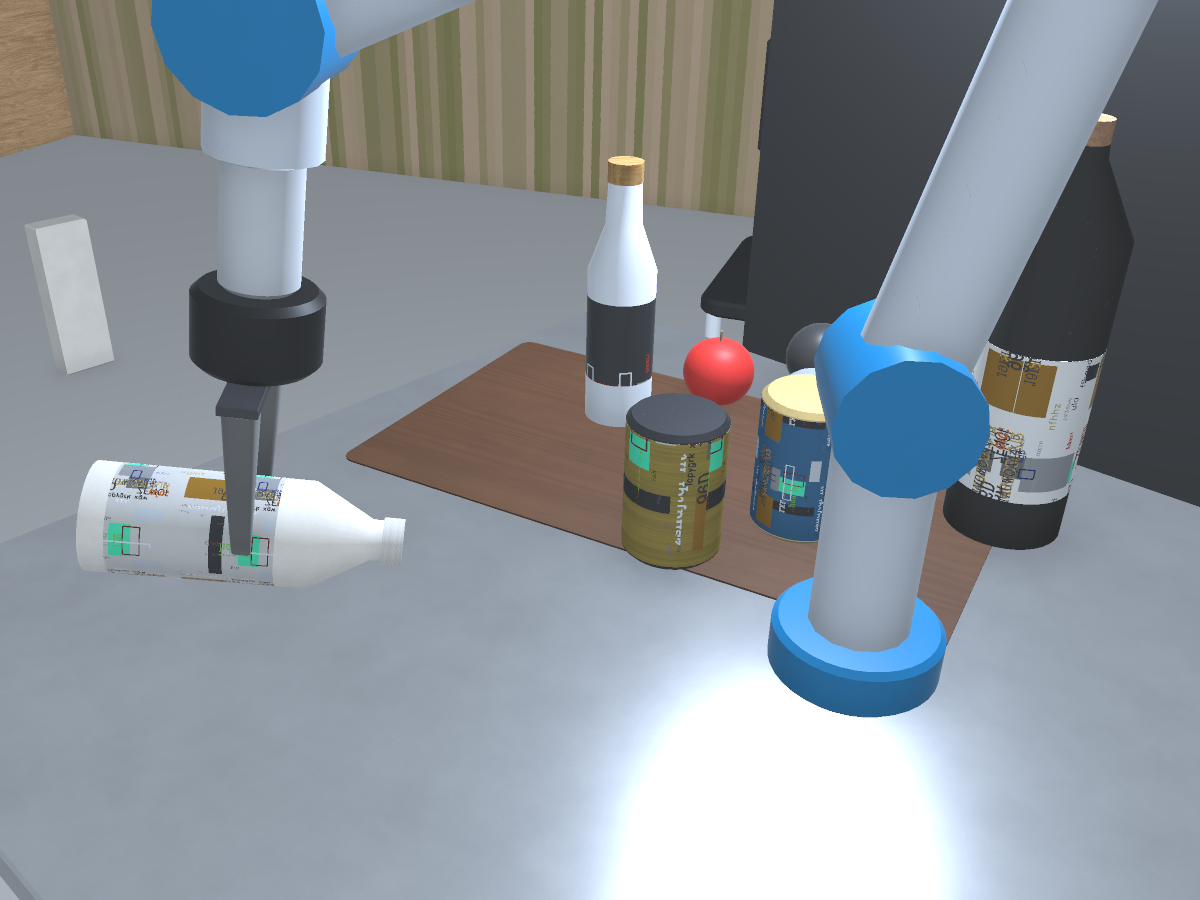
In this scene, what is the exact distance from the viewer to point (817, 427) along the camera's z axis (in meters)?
0.798

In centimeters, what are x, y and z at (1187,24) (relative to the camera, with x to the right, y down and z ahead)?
(55.5, -40.2, 106.5)

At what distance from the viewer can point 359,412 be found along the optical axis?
1.027 meters

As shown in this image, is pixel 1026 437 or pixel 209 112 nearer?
pixel 209 112

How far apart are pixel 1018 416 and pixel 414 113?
12.508ft

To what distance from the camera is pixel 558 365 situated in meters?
1.124

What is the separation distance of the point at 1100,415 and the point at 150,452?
1.914m

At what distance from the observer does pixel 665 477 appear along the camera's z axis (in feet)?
2.545

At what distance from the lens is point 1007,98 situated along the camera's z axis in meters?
0.533

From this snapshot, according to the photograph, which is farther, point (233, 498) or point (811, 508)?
point (811, 508)

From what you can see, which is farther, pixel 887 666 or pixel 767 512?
pixel 767 512

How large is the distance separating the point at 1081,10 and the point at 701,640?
1.412 feet

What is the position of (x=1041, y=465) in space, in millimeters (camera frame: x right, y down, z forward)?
(319, 11, 815)

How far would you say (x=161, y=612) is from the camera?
760 mm

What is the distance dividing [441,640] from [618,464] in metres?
0.266

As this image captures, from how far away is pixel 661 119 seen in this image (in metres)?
3.964

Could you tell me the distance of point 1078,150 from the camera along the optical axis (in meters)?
0.545

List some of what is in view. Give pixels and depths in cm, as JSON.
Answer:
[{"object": "can", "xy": [791, 460], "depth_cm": 81.6}]
